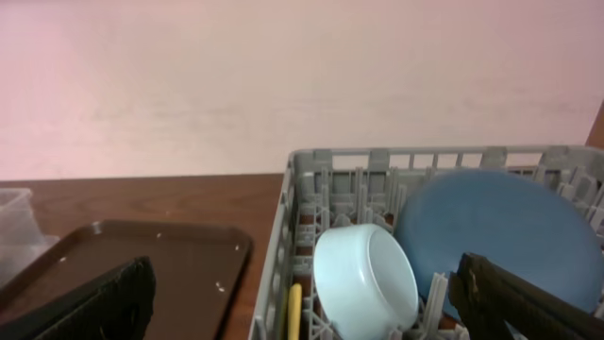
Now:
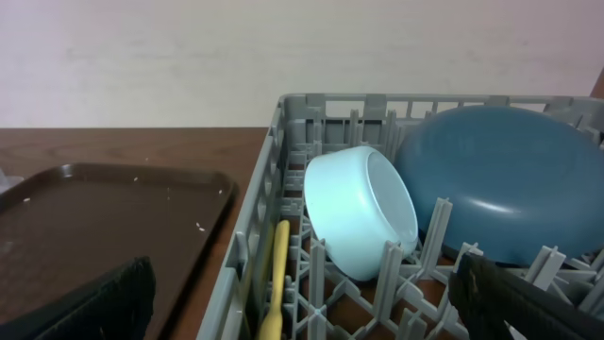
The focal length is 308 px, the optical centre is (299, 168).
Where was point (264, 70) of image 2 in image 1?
[274, 123]
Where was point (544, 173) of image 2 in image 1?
[533, 245]
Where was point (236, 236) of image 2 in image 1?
[256, 321]
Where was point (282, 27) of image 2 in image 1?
[290, 85]
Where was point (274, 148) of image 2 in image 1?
[286, 213]
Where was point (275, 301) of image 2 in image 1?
out of view
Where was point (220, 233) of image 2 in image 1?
[239, 293]
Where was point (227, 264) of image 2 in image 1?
out of view
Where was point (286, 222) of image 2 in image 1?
[298, 286]
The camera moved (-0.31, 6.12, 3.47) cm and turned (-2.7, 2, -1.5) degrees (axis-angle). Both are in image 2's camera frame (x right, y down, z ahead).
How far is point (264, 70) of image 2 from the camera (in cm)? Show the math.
Same point in image 1: (274, 123)
Lens distortion: small
With the camera's turn undone = (274, 123) rotated by (2.7, -2, 1.5) degrees = (264, 107)
Disparity in y = 107 - 70 = 37 px
Pixels from centre = 107 - 168 = -61 px
Depth = (focal length * move down - pixels from centre * move ahead) / disparity = (308 * 6.12 - (-61) * 3.47) / 37 = (1884.96 - (-211.67)) / 37 = 2096.63 / 37 = 56.7 cm
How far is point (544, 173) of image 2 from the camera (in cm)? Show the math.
Same point in image 1: (533, 245)
Lens distortion: small
With the camera's turn undone = (533, 245) rotated by (2.7, -2, 1.5) degrees = (512, 234)
Disparity in y = 234 - 173 = 61 px
Pixels from centre = 234 - 168 = 66 px
Depth = (focal length * move down - pixels from centre * move ahead) / disparity = (308 * 6.12 - 66 * 3.47) / 61 = (1884.96 - 229.02) / 61 = 1655.94 / 61 = 27.1 cm
